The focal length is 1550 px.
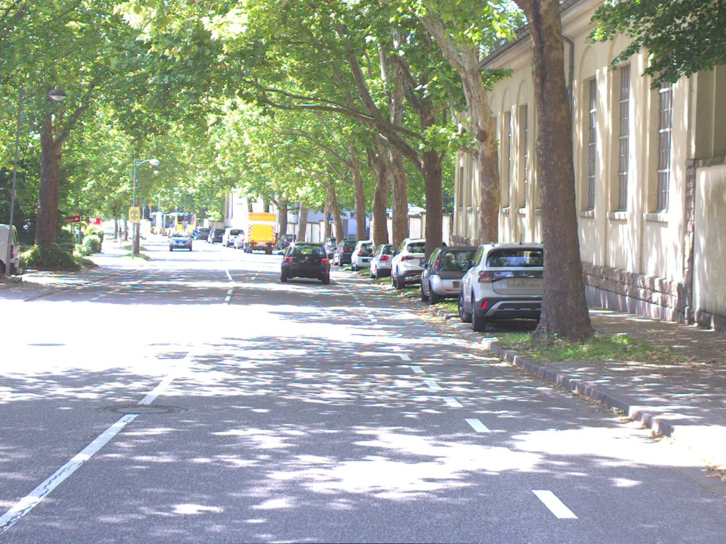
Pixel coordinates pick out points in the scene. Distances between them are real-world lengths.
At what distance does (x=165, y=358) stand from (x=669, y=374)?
638 cm

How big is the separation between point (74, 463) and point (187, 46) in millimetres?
23554

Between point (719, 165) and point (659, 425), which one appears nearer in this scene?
point (659, 425)

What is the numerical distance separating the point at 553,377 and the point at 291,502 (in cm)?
922

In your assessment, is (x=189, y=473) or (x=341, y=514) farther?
(x=189, y=473)

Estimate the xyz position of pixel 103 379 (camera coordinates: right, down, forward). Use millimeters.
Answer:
(-2794, 1153, 16697)

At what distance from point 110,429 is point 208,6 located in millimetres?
22149

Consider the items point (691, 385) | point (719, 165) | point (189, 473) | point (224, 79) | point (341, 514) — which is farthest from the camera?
point (224, 79)

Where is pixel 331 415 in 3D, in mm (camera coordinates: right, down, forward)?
(-275, 1251, 13659)

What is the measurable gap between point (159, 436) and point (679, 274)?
19.8m

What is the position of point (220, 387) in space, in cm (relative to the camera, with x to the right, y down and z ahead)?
(-146, 118, 1593)

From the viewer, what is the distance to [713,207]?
89.7 feet

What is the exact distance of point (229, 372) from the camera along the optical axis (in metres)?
17.8

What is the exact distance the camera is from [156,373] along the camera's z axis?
1748 centimetres

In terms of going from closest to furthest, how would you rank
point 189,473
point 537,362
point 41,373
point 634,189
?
point 189,473 → point 41,373 → point 537,362 → point 634,189

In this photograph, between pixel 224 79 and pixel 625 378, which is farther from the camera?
pixel 224 79

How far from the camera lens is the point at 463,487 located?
9746mm

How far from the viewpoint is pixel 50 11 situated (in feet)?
146

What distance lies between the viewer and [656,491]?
978cm

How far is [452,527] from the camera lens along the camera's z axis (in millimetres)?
8392

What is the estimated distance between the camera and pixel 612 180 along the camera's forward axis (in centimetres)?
3648

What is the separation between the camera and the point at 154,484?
962 centimetres

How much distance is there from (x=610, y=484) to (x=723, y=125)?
19226 millimetres
